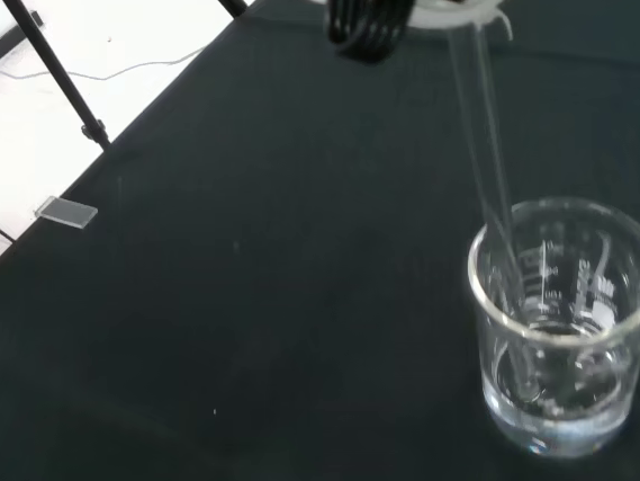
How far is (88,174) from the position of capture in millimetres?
509

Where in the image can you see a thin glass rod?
(486,183)

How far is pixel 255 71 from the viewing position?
0.55 meters

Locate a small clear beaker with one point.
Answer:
(570,324)

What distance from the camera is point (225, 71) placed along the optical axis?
0.56 m

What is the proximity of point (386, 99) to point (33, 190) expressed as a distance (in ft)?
4.91

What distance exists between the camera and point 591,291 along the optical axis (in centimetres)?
29.7

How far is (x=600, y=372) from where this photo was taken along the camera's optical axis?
0.806 ft

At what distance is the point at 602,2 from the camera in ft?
1.69

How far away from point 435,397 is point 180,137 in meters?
0.29

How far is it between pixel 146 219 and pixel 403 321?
0.20 meters

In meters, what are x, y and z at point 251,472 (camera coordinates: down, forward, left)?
(0.110, 0.327, 0.032)

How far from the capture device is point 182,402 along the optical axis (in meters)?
0.36

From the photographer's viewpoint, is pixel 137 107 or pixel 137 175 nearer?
pixel 137 175

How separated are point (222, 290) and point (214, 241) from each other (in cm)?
4.1

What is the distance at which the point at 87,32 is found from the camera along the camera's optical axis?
7.432ft

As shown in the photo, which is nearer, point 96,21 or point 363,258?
point 363,258

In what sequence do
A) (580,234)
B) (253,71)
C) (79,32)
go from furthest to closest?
1. (79,32)
2. (253,71)
3. (580,234)

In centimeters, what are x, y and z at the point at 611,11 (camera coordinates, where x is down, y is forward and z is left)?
(-16.7, 50.5, -21.3)
